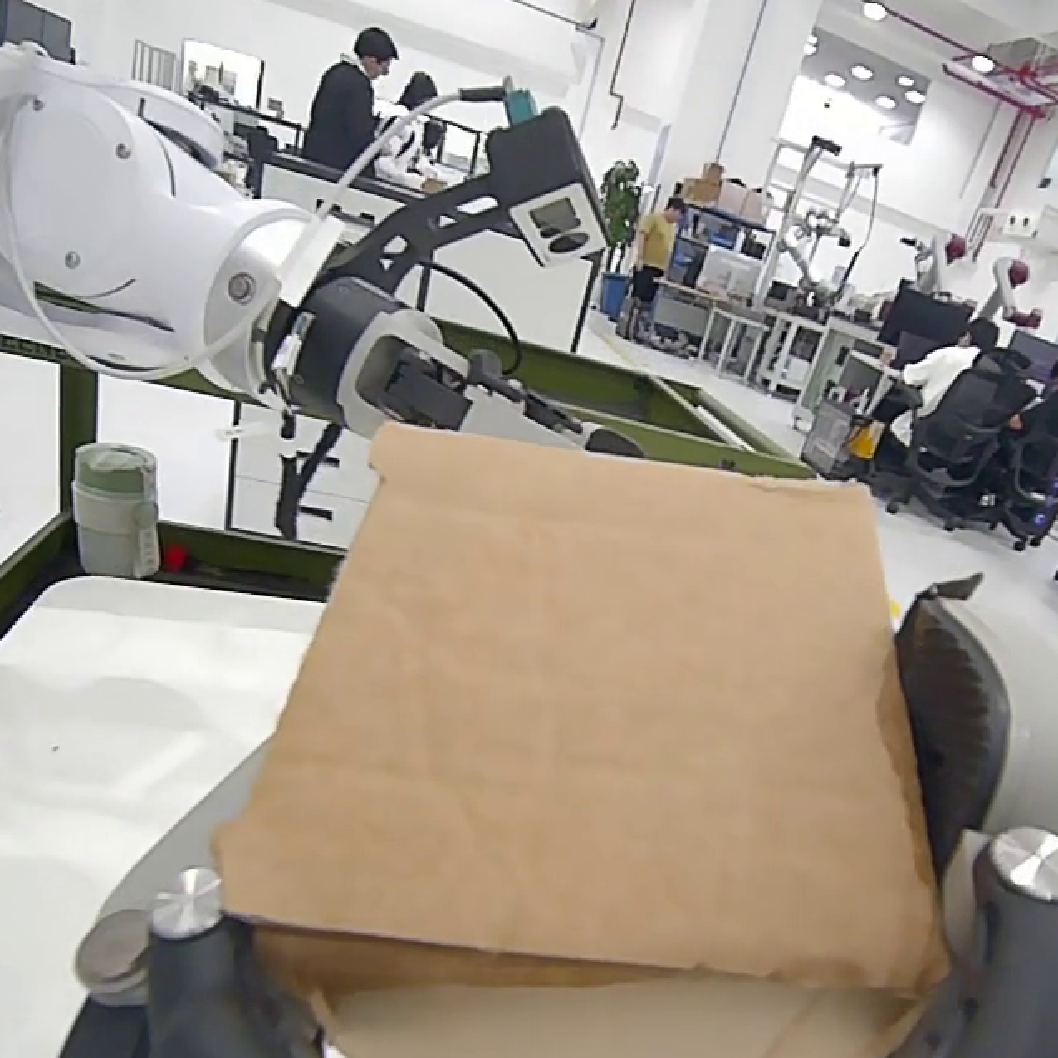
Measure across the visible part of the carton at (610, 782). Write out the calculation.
Actual size: about 7.5 cm
Edges: (274, 739), (922, 823)
Size in the image = sqrt((922 - 274)^2 + (823 - 739)^2) = 653 px
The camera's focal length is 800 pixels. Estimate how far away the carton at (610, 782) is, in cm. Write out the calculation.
Depth = focal length * actual size / size in the image = 800 * 7.5 / 653 = 9.2 cm
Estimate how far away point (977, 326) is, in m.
4.518
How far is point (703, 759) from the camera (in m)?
0.094
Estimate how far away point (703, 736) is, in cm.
9.6
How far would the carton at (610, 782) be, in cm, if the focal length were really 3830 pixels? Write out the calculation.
Depth = focal length * actual size / size in the image = 3830 * 7.5 / 653 = 44.0 cm
